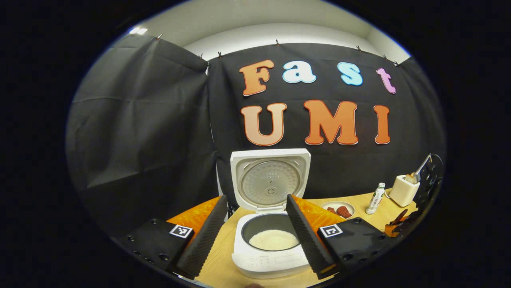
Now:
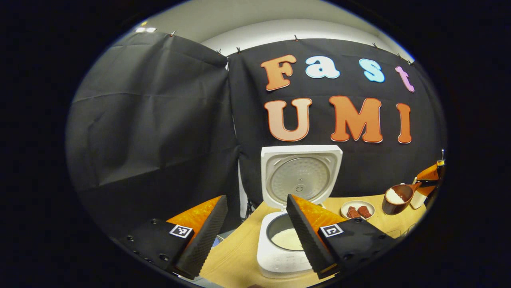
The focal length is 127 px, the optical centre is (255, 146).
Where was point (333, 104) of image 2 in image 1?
[307, 108]
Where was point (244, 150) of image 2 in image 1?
[221, 155]
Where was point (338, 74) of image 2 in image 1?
[314, 78]
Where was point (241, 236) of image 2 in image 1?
[222, 237]
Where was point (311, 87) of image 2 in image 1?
[287, 91]
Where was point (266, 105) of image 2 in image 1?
[242, 110]
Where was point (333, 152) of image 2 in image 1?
[301, 155]
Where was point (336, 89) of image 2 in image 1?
[312, 93]
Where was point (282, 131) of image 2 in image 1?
[258, 136]
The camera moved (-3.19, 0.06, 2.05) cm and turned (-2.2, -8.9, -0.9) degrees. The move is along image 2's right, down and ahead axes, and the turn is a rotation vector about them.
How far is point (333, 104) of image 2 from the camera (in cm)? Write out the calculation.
Same point in image 1: (307, 108)
Lens distortion: too large to triangulate
Depth by eye ≈ 64.3 cm
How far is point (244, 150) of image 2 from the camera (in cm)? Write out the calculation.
Same point in image 1: (221, 155)
Lens distortion: small
Corrected for the turn = (221, 155) rotated by (2.2, 8.9, 0.9) degrees = (241, 150)
Shift in x = 241 − 244 = -3 px, too small to triangulate
Depth by eye ≈ 110.1 cm
